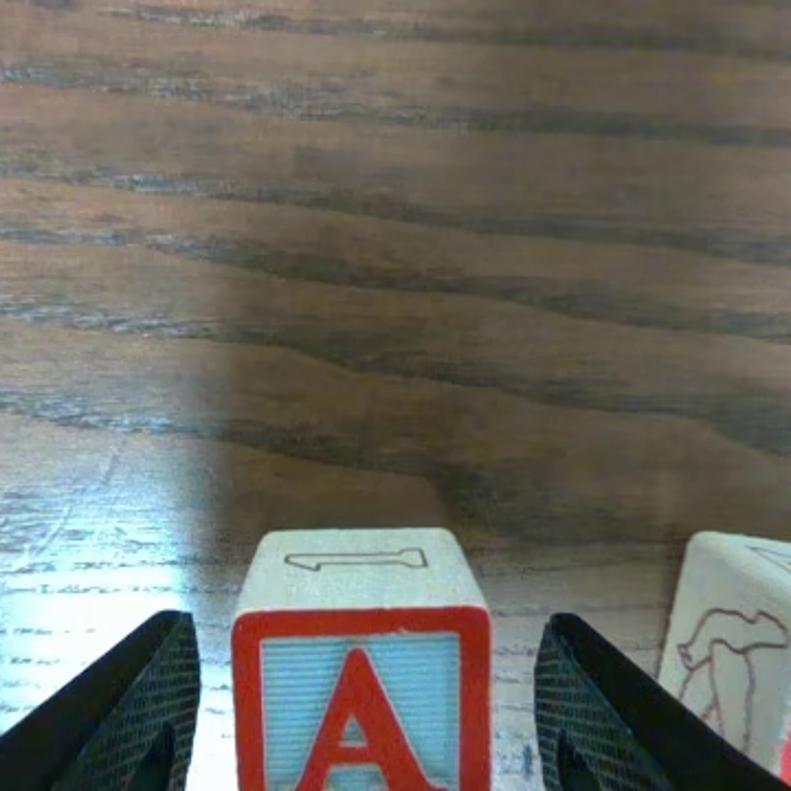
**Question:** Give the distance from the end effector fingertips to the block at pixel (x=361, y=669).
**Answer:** About 1.6 cm.

